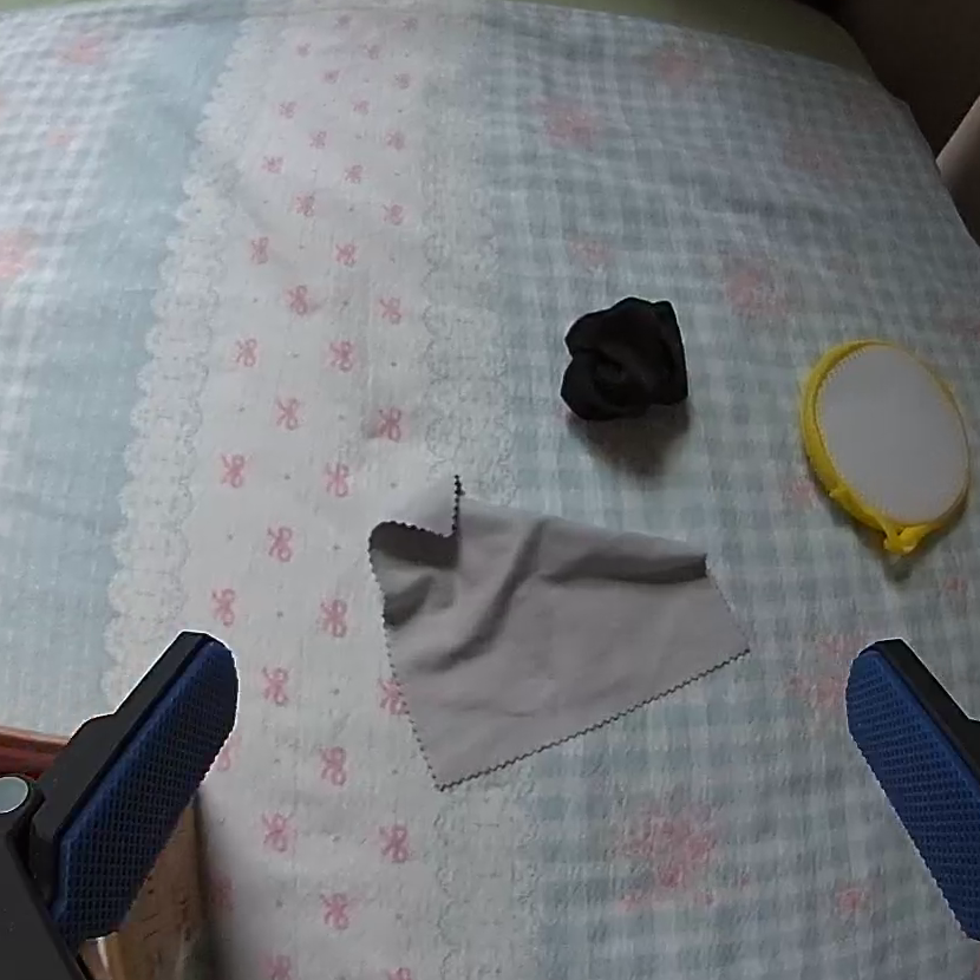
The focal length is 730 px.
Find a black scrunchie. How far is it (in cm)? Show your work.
Location: (626, 350)
Edge pixels: (569, 365), (683, 350)
Apparent span = √((683 - 569)² + (365 - 350)²) = 115 px
Real span ≈ 5.6 cm
Depth = focal length · real span / apparent span = 730 · 5.6 / 115 = 35.5 cm
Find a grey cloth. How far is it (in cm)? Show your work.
Location: (528, 627)
Edge pixels: (391, 658), (671, 541)
Apparent span = √((671 - 391)² + (658 - 541)²) = 303 px
Real span ≈ 13.8 cm
Depth = focal length · real span / apparent span = 730 · 13.8 / 303 = 33.2 cm
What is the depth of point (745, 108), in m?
0.513
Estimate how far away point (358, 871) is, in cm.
25.3
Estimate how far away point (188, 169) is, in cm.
39.7
